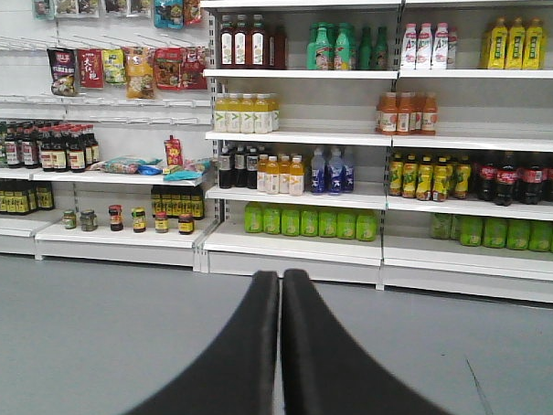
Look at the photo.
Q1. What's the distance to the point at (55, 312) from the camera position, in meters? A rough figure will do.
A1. 1.92 m.

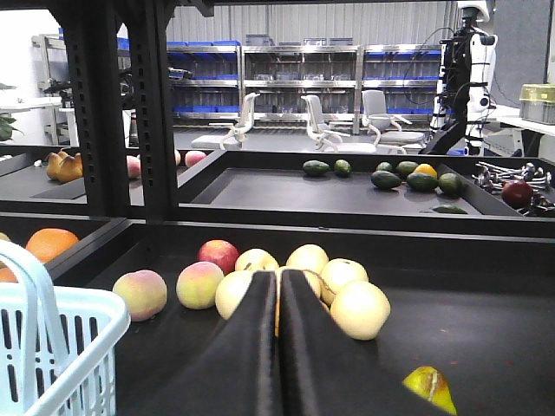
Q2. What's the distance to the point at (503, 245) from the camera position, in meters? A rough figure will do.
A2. 0.80 m.

